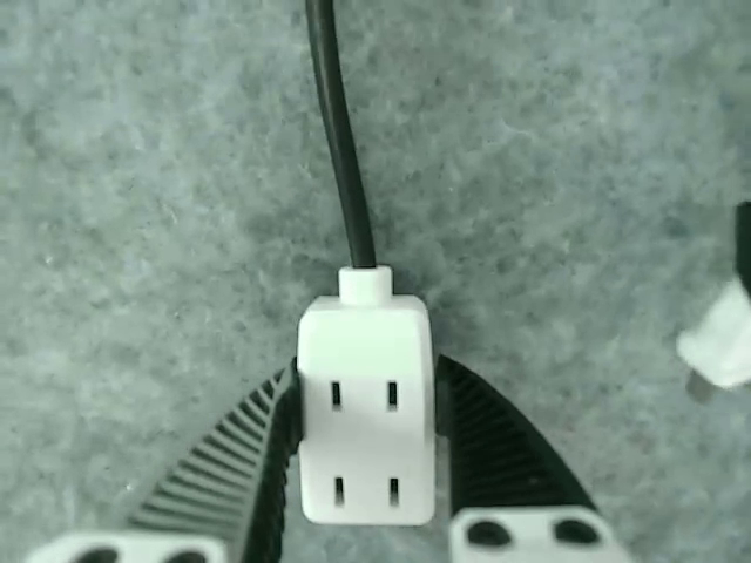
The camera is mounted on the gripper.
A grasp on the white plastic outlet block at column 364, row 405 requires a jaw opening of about 0.03 metres.
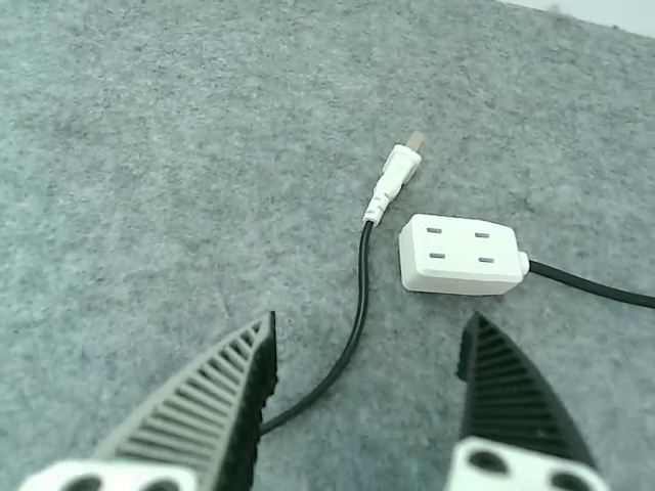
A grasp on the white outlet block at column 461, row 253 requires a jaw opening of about 0.03 metres.
